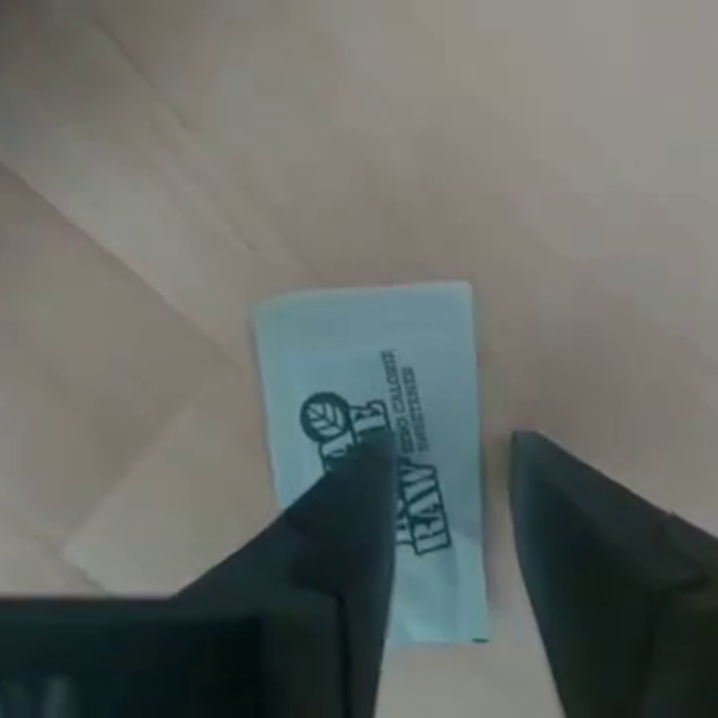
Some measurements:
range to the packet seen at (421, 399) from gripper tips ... 18 mm
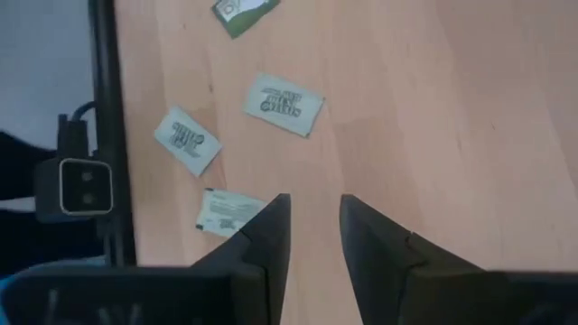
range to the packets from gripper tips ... 144 mm
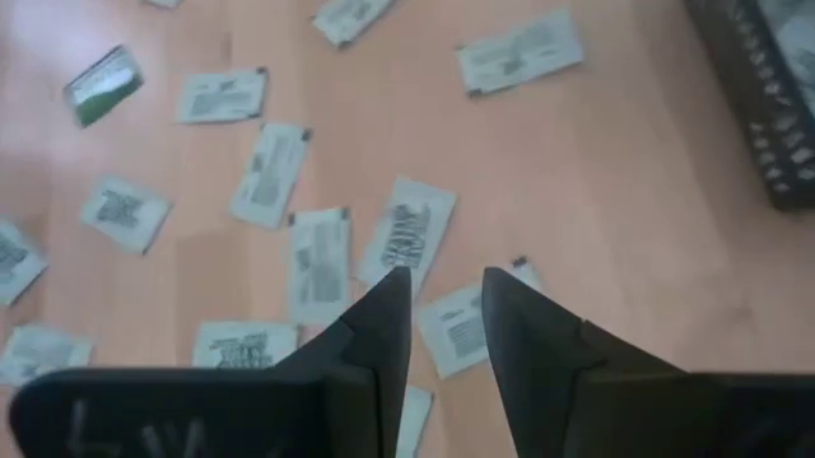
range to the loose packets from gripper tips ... 109 mm
